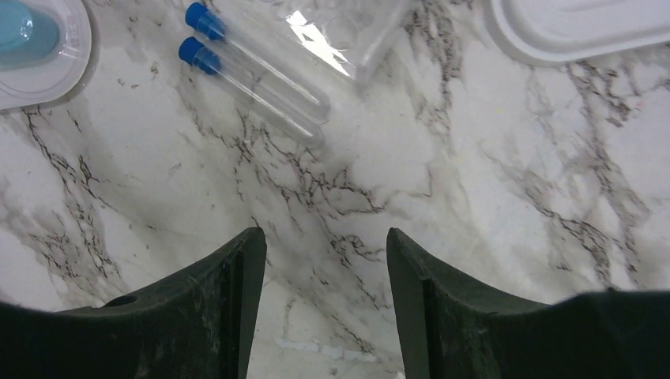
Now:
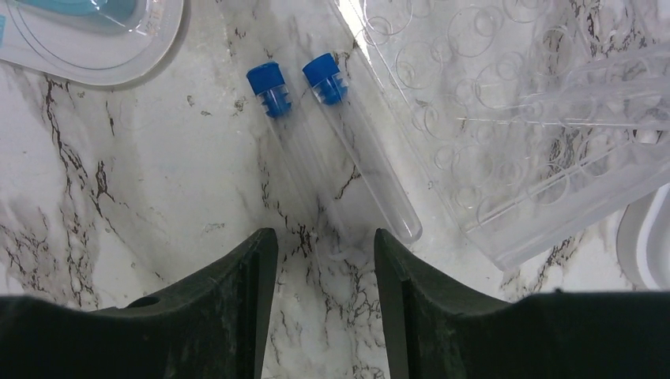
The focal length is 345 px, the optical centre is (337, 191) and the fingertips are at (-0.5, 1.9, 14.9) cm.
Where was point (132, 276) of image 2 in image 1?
[133, 236]
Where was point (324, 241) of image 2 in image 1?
[257, 143]
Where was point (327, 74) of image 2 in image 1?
[200, 15]
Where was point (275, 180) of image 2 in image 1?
[202, 112]
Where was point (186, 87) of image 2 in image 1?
[114, 74]
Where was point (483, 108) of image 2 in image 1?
out of view
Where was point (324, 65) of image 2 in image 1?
[195, 10]
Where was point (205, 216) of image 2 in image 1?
[165, 163]
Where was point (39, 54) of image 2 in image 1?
[12, 95]
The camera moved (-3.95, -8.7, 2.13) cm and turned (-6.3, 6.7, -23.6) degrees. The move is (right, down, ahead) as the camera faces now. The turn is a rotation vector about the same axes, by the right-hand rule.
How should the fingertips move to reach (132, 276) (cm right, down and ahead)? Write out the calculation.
Same point in image 1: (133, 236)
Lens distortion: small
With the camera's turn undone = (133, 236) rotated by (6.3, -6.7, 23.6) degrees = (81, 100)
Parallax in y = 100 - 276 = -176 px
Pixels from centre = 100 - 191 = -91 px
Depth = (focal length × move down - pixels from centre × move ahead) / parallax = (345 × (-8.7) - (-91) × 2.13) / (-176) = (-3001.5 - (-193.83)) / (-176) = -2807.67 / (-176) = 16.0 cm
Right of the camera = (x - centre x) × depth / focal length = (132 - 337) × 16.0 / 345 = -9.5 cm
Down from the camera = (y - centre y) × depth / focal length = (276 - 191) × 16.0 / 345 = 3.9 cm
Offset = (right, down, depth) - fingertips = (-9.5, 3.9, 16.0) - (-0.5, 1.9, 14.9) = (-9.0, 2.0, 1.1) cm
Is that point where the fingertips would close? no
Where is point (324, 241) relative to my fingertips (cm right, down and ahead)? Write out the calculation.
Same point in image 1: (257, 143)
Lens distortion: small
With the camera's turn undone = (257, 143) rotated by (6.3, -6.7, 23.6) degrees = (247, 64)
Parallax in y = 64 - 241 = -177 px
Pixels from centre = 64 - 191 = -127 px
Depth = (focal length × move down - pixels from centre × move ahead) / parallax = (345 × (-8.7) - (-127) × 2.13) / (-177) = (-3001.5 - (-270.51)) / (-177) = -2730.99 / (-177) = 15.4 cm
Right of the camera = (x - centre x) × depth / focal length = (324 - 337) × 15.4 / 345 = -0.6 cm
Down from the camera = (y - centre y) × depth / focal length = (241 - 191) × 15.4 / 345 = 2.2 cm
Offset = (right, down, depth) - fingertips = (-0.6, 2.2, 15.4) - (-0.5, 1.9, 14.9) = (-0.1, 0.3, 0.5) cm
Is that point where the fingertips would close? yes
